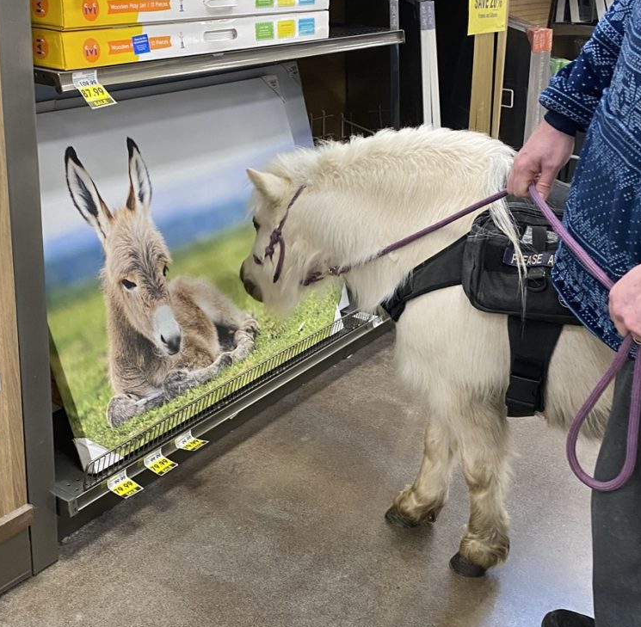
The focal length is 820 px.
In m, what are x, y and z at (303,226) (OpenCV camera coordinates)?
(-0.04, -0.20, 1.90)

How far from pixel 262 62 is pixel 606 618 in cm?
157

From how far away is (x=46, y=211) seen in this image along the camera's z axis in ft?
6.70

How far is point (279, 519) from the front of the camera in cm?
222

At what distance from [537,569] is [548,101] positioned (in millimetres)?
1211

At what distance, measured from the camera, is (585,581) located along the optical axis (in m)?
2.05

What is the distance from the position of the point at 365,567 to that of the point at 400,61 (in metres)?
1.83

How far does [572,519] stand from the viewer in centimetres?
229

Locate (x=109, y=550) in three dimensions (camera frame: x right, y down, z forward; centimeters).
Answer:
(-53, 60, 206)

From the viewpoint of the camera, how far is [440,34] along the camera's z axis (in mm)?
3123

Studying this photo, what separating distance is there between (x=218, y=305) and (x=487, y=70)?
1430 millimetres

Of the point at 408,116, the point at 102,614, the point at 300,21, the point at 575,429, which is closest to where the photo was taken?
the point at 575,429

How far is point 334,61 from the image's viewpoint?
315 centimetres

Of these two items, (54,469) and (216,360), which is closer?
(54,469)

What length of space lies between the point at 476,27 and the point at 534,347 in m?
1.68

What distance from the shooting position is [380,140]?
1.84 meters

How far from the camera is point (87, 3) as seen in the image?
1.69 meters

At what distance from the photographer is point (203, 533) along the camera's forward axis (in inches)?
84.2

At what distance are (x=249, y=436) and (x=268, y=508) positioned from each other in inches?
15.2

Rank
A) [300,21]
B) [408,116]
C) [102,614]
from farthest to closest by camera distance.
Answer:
[408,116], [300,21], [102,614]

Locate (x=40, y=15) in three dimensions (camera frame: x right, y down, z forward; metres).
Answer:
(-0.58, -0.62, 1.69)

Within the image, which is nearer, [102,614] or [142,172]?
[102,614]

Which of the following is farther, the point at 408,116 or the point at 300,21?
the point at 408,116
